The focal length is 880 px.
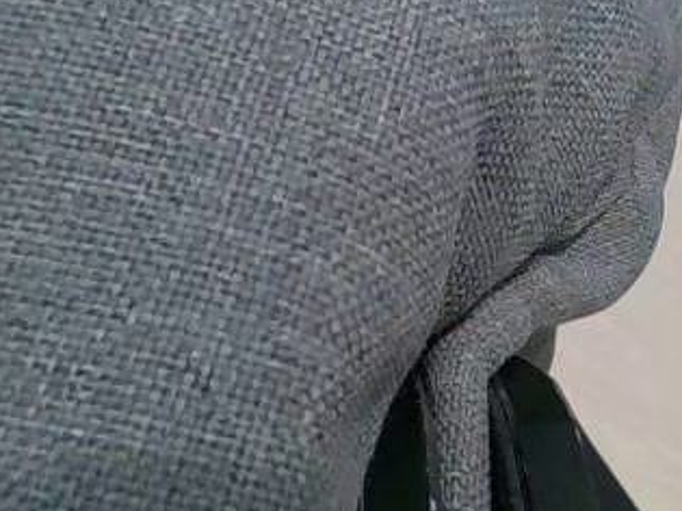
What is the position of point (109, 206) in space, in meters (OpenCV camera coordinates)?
(-0.016, -0.003, 0.062)

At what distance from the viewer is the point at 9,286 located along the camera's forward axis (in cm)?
6.1

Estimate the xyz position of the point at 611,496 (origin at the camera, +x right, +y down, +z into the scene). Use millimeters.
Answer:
(23, 20, 73)

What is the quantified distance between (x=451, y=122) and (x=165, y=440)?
3.4 centimetres

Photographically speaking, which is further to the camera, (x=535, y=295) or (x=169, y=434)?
(x=535, y=295)

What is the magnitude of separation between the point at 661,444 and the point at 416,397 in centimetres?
42.6

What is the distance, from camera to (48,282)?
0.06 metres

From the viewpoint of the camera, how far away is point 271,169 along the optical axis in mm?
64

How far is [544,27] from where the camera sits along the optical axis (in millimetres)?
86

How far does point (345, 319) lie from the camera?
0.209 feet

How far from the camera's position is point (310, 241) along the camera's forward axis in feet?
0.21

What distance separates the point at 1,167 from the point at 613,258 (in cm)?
8.2

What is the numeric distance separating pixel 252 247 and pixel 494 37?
3.0 centimetres

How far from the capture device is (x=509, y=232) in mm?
91

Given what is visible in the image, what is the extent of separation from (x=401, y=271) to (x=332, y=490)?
0.056 ft

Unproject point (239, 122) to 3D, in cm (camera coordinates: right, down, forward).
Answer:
(-0.8, -1.0, 6.5)

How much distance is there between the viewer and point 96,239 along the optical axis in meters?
0.06

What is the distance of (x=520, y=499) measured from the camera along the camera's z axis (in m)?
0.07

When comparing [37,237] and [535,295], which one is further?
[535,295]
